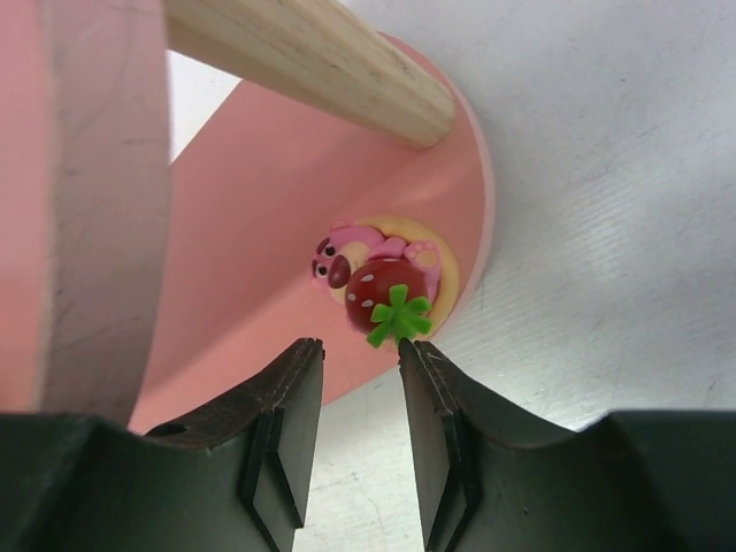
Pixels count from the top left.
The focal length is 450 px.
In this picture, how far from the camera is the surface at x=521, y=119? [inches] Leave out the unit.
8.1

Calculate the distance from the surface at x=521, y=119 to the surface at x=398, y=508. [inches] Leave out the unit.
8.4

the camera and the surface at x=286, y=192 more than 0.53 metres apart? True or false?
false

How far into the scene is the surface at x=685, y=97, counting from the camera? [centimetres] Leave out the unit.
17.4

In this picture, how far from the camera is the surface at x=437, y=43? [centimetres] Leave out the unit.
22.4

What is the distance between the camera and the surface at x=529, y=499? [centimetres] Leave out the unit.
5.1

